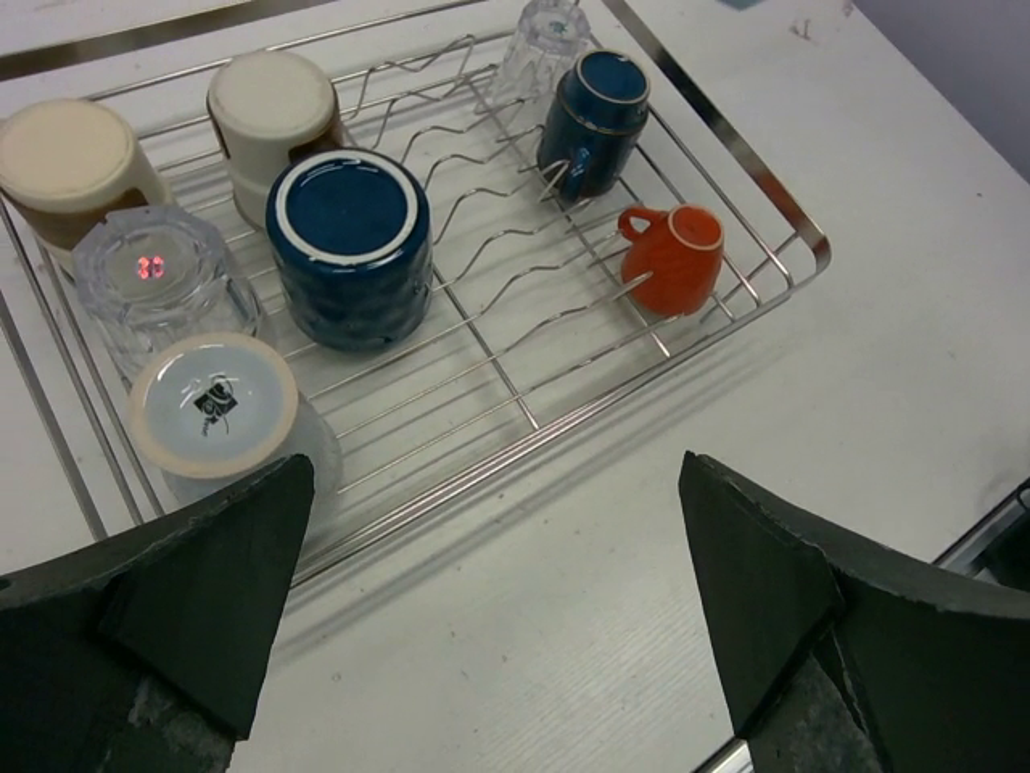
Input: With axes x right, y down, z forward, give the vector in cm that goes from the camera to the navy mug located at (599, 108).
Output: 4.7, -17.8, 39.3
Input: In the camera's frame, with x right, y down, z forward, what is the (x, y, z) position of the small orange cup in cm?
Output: 9.5, -8.9, 39.0
